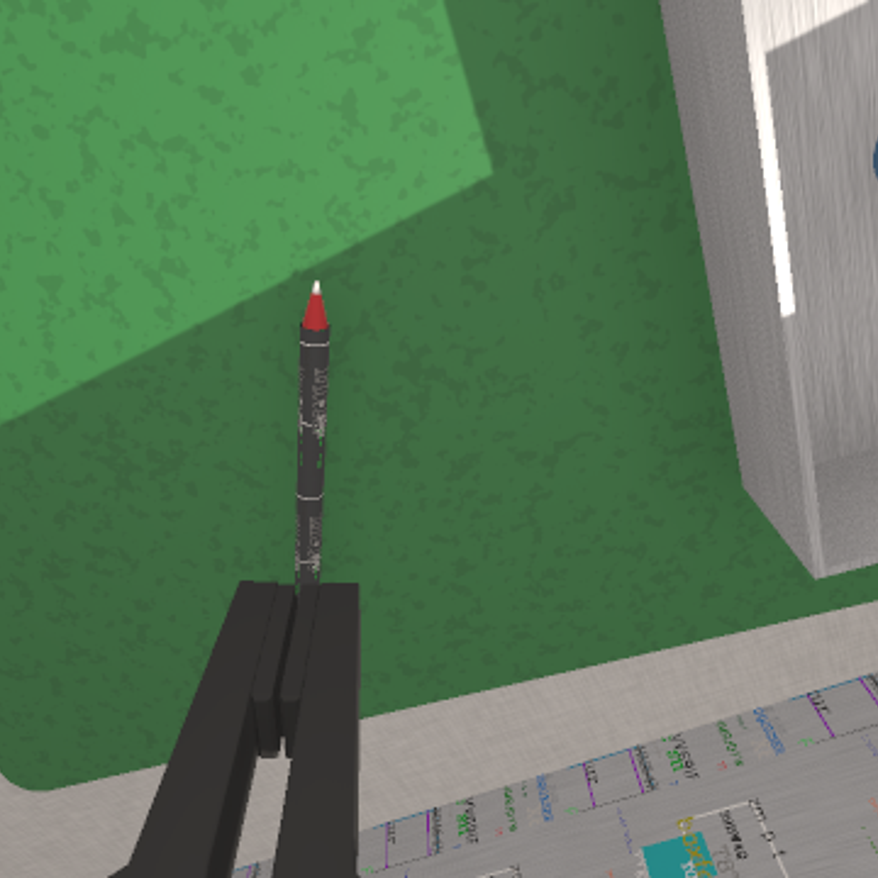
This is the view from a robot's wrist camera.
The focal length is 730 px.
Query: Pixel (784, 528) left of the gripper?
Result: no
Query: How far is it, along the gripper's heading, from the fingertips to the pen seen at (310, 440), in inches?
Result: roughly 4.4 inches
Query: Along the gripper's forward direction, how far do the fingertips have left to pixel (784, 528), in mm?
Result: roughly 93 millimetres
